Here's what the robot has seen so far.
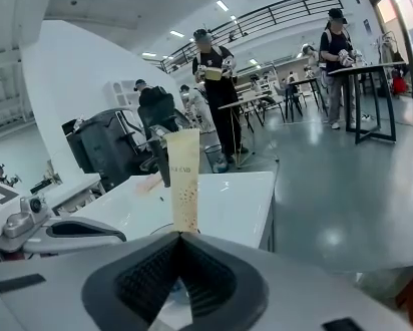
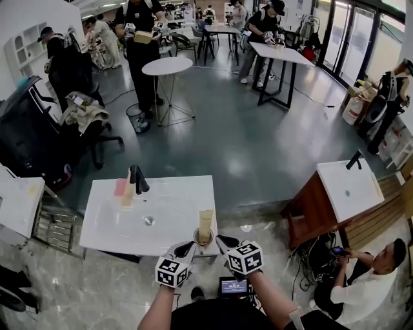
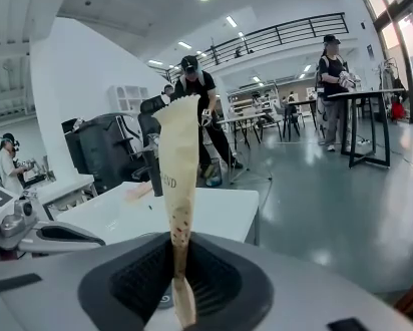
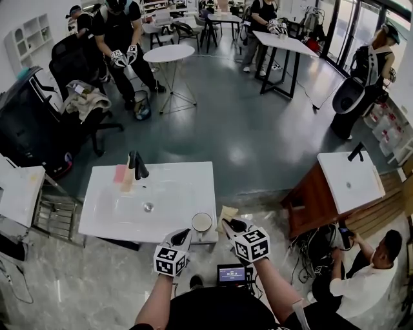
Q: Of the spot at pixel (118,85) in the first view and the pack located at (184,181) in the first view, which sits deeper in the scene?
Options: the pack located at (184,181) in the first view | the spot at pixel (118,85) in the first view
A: the spot at pixel (118,85) in the first view
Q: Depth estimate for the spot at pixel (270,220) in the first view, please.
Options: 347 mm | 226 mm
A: 347 mm
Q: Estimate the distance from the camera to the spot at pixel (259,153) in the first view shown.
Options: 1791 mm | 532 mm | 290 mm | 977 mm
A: 1791 mm
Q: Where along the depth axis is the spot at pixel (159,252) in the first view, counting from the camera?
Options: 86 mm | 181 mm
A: 86 mm
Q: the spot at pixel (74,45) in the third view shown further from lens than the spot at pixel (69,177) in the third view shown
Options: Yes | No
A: Yes
